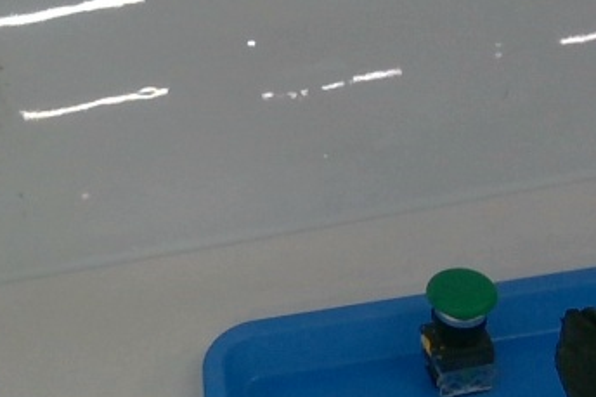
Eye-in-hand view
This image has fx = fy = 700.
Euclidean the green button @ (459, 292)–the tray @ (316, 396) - 114 mm
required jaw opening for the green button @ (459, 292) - 38 mm
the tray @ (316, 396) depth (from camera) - 438 mm
